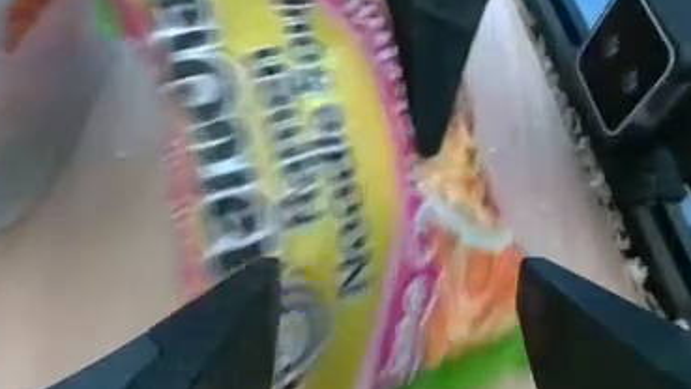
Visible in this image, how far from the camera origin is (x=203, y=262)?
0.117 m

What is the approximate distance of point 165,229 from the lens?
202 millimetres

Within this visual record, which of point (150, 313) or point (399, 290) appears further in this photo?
point (150, 313)

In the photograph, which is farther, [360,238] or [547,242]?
[547,242]

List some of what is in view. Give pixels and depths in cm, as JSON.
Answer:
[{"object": "mount", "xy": [635, 55], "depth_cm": 20.7}]

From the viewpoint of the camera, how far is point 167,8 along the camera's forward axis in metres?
0.123

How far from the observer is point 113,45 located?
0.245 m

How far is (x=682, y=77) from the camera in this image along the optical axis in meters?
0.192

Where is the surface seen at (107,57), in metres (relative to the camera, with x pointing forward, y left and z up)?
(0.239, 0.095, 0.055)

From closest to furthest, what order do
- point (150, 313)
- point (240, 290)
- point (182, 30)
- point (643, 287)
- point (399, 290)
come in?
1. point (240, 290)
2. point (182, 30)
3. point (399, 290)
4. point (150, 313)
5. point (643, 287)

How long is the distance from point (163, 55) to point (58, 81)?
100 mm

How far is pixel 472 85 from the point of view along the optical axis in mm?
256

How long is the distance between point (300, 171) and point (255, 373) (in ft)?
0.168

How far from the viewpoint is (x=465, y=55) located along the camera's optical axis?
0.164m

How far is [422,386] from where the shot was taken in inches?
7.00

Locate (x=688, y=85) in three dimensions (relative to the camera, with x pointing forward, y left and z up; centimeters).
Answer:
(19.4, -11.0, 3.5)

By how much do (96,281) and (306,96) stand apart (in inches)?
3.96
